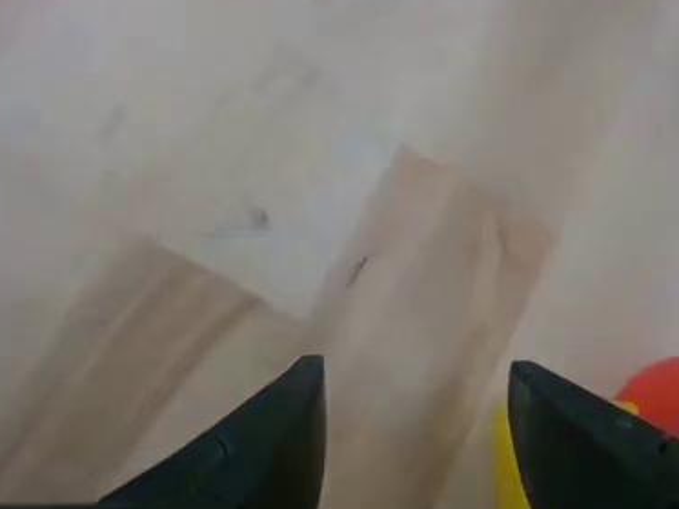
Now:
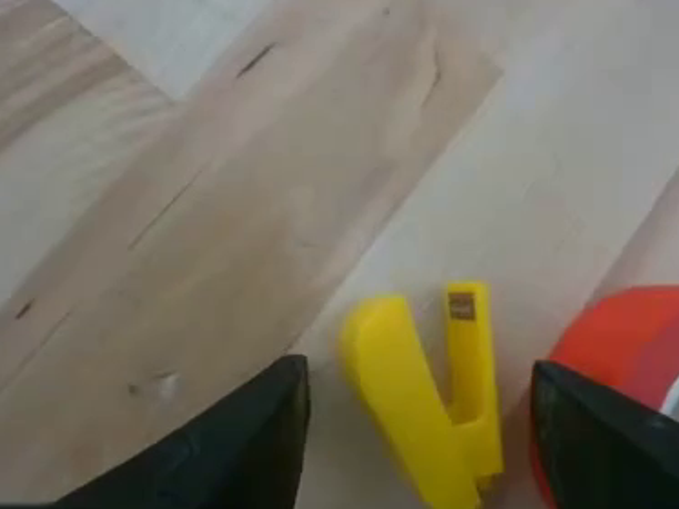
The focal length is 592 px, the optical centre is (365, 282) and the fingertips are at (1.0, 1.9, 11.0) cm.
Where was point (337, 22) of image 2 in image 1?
[415, 227]
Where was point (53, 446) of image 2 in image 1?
out of view
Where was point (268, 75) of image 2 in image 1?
[369, 282]
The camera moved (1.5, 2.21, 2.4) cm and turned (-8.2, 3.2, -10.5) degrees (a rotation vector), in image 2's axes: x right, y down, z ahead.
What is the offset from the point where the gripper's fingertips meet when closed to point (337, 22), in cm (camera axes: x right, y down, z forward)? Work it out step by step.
In image 1: (415, 227)
Lens distortion: small
Without the rotation = (415, 227) rotated by (8.2, -3.2, 10.5) degrees = (400, 148)
Disparity in y = 148 - 22 = 126 px
Pixels from centre = 148 - 282 = -134 px
Depth = (focal length * move down - pixels from centre * move ahead) / disparity = (592 * 2.21 - (-134) * 2.4) / 126 = (1308.32 - (-321.6)) / 126 = 1629.92 / 126 = 12.9 cm
Right of the camera = (x - centre x) * depth / focal length = (337 - 365) * 12.9 / 592 = -0.6 cm
Down from the camera = (y - centre y) * depth / focal length = (22 - 282) * 12.9 / 592 = -5.7 cm
Offset = (right, down, depth) - fingertips = (-0.6, -5.7, 12.9) - (1.0, 1.9, 11.0) = (-1.6, -7.6, 1.9) cm
Would the fingertips close on that exact spot? no
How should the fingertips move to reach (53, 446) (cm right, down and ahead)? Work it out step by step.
In image 1: out of view, so can't triangulate
Estimated depth: about 11.4 cm
Right of the camera = (x - centre x) * depth / focal length = (53 - 365) * 11.4 / 592 = -6.0 cm
Down from the camera = (y - centre y) * depth / focal length = (446 - 282) * 11.4 / 592 = 3.2 cm
Offset = (right, down, depth) - fingertips = (-6.0, 3.2, 11.4) - (1.0, 1.9, 11.0) = (-7.0, 1.3, 0.4) cm
Would the fingertips close on that exact spot? no
